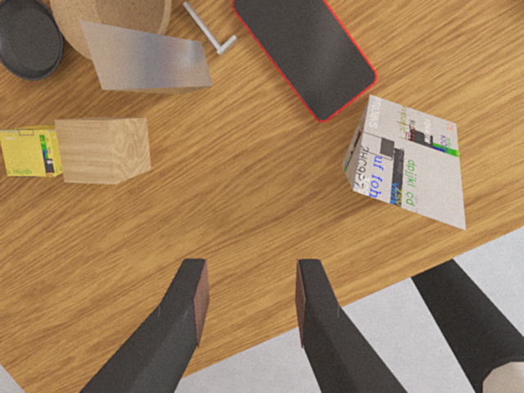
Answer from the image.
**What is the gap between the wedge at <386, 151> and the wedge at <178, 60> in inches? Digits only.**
6.5

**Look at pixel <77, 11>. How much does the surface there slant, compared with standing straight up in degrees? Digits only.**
50

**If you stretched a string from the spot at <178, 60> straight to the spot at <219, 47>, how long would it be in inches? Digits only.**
2.2

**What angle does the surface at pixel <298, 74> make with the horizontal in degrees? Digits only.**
0

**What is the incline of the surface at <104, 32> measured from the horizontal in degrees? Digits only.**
76

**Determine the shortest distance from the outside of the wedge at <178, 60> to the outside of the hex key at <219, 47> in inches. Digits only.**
0.3

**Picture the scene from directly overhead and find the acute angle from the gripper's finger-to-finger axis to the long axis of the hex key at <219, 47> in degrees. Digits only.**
51

